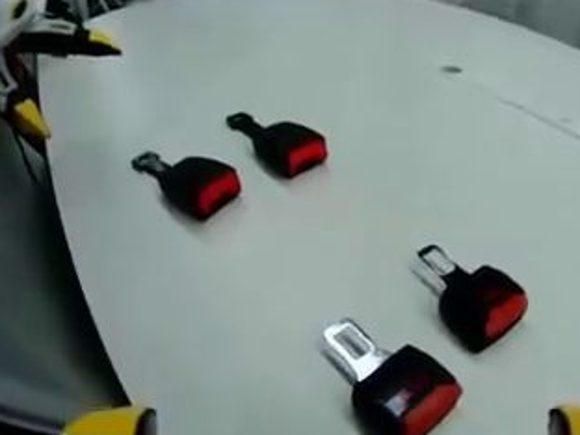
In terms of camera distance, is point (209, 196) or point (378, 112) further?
point (378, 112)

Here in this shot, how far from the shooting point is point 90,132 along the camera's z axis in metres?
0.504

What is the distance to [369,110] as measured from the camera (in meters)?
0.480

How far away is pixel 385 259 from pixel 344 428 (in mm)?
135

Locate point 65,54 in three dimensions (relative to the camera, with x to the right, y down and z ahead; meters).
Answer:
(-0.259, -0.187, 0.370)

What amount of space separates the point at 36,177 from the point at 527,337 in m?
0.554

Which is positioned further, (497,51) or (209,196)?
(497,51)

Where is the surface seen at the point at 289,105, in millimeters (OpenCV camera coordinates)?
(-3, -147, 501)

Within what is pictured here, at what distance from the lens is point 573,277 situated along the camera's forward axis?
25.9 centimetres

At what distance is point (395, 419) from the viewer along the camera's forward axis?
176 millimetres

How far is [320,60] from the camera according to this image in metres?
0.640

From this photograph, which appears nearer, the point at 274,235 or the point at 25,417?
the point at 25,417

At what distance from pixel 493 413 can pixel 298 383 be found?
0.397 ft

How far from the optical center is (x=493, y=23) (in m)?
0.942

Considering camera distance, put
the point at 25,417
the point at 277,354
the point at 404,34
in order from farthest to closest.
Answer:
the point at 404,34 > the point at 277,354 > the point at 25,417

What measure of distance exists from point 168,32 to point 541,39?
101.2cm

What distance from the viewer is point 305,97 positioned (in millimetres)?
517

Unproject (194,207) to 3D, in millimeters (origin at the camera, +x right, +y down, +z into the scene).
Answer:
(-82, -9, 330)

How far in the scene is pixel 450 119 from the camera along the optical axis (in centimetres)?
45.8

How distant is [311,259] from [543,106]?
46.9cm

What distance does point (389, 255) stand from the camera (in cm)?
29.4

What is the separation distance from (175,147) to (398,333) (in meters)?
0.326

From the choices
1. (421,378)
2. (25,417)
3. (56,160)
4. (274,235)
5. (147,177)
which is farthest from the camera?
(56,160)
